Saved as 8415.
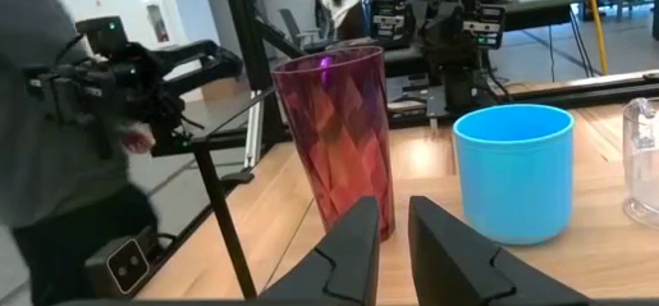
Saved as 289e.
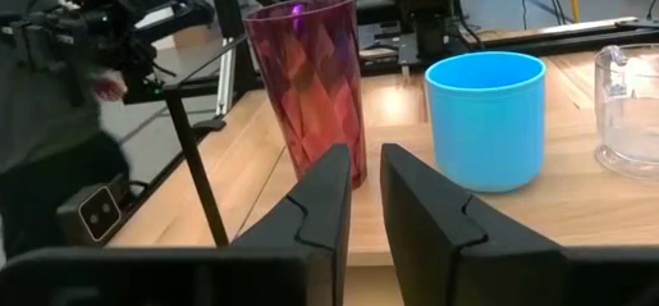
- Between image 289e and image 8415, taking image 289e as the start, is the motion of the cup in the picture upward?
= no
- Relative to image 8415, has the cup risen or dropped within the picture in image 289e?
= risen
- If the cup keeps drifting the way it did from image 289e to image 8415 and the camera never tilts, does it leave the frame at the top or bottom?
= bottom
